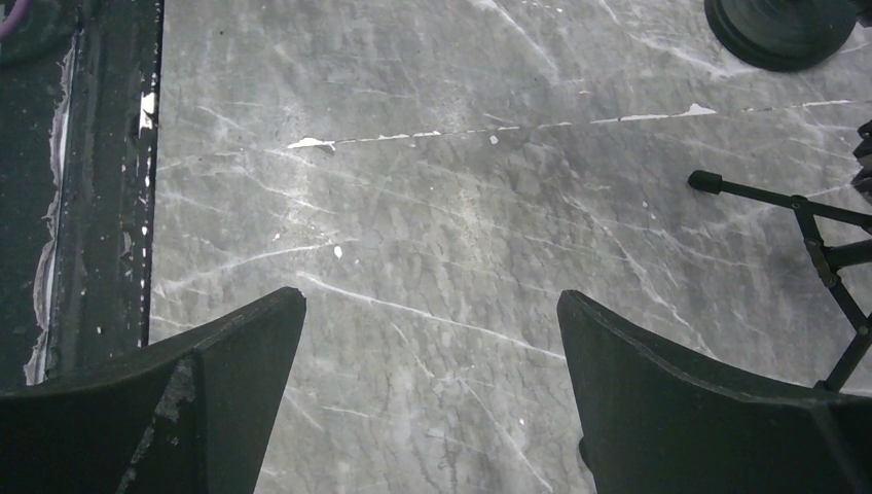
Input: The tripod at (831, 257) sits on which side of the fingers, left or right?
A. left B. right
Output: B.
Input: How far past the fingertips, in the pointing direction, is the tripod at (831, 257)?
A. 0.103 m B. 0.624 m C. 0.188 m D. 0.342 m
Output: A.
